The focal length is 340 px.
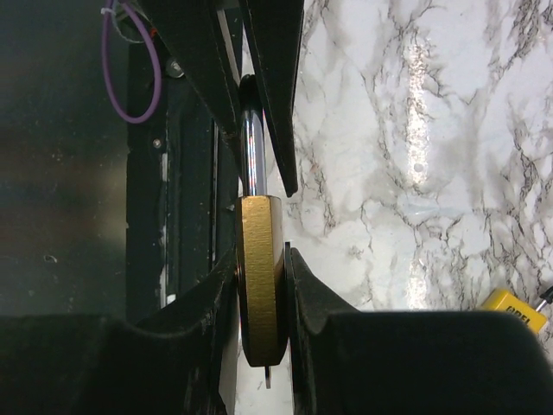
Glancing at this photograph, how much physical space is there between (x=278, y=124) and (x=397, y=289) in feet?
1.00

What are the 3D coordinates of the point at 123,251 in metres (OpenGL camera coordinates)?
(-0.212, -0.057, -0.459)

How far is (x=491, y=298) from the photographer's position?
331 millimetres

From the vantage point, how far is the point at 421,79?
0.36 meters

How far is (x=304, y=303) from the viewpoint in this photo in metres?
0.08

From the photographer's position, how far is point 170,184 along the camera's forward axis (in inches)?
17.35

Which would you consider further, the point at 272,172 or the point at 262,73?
the point at 272,172

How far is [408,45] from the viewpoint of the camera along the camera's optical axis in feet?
1.18

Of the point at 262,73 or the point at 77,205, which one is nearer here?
the point at 262,73

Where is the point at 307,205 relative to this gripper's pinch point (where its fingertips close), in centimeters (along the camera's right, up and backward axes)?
(3.9, 2.4, -24.2)

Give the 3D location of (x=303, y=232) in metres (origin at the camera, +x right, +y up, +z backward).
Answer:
(0.029, -0.026, -0.393)

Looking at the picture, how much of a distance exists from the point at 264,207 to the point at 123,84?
1.456 ft

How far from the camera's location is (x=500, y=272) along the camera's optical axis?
337 mm

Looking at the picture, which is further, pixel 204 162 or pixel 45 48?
pixel 45 48

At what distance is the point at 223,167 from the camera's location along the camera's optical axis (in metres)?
0.42

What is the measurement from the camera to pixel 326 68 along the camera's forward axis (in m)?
0.38

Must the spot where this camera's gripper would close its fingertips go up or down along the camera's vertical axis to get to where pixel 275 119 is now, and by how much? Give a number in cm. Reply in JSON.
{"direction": "up", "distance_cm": 4.9}

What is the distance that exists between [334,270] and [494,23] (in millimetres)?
301

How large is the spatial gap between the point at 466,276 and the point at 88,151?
502 mm

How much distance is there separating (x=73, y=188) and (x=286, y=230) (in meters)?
0.32

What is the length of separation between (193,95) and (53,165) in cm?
24.6

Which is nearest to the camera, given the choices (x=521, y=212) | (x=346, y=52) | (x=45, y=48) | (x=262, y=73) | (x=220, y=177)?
(x=262, y=73)

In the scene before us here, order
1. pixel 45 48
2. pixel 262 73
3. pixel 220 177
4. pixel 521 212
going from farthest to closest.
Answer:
pixel 45 48 > pixel 220 177 > pixel 521 212 > pixel 262 73

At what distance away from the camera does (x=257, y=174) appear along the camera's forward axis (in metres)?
0.11

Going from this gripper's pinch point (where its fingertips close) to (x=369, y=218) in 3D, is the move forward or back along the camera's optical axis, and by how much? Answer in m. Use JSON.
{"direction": "forward", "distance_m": 0.223}

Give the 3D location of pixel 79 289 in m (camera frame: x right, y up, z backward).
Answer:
(-0.285, -0.114, -0.481)

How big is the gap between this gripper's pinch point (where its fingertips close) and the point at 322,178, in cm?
24.9
